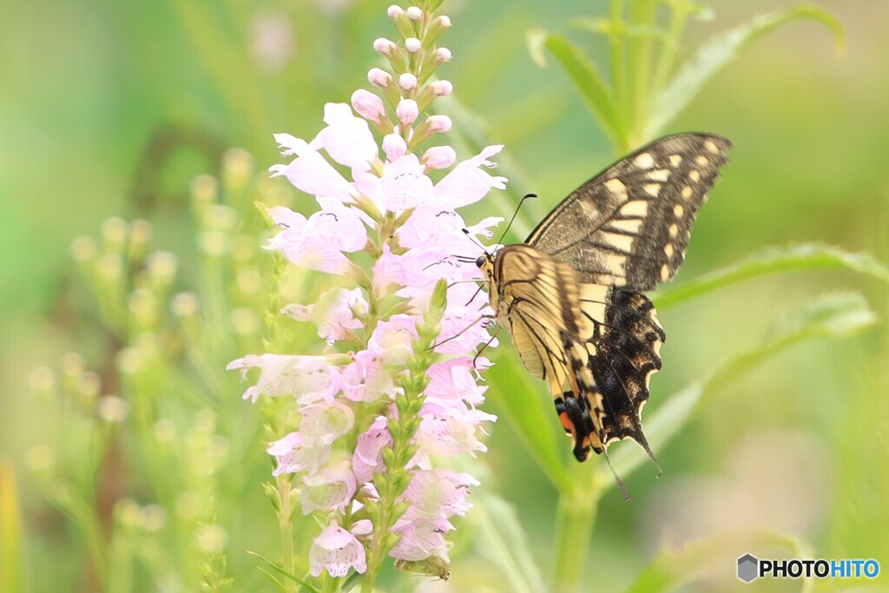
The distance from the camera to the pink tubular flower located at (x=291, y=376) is 24.8 cm.
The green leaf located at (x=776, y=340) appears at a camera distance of 31.7 cm.
